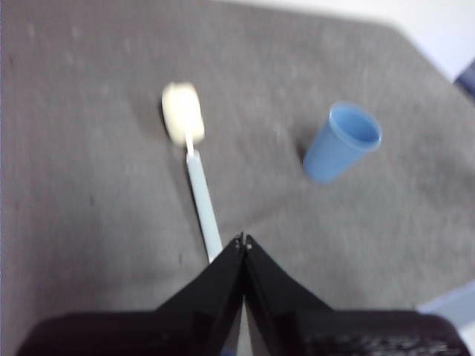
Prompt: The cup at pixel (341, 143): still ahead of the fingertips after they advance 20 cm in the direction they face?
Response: Yes

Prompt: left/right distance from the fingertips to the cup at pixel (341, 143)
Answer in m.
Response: 0.134 right

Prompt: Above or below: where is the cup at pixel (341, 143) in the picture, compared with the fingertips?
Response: Above

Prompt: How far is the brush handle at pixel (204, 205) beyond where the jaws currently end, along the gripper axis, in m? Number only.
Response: 0.266

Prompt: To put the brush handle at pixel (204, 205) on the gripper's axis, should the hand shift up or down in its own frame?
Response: down

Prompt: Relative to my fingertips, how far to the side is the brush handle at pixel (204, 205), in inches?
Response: 1.9 left

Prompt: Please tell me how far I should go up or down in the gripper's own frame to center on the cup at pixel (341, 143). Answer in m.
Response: 0.044 down

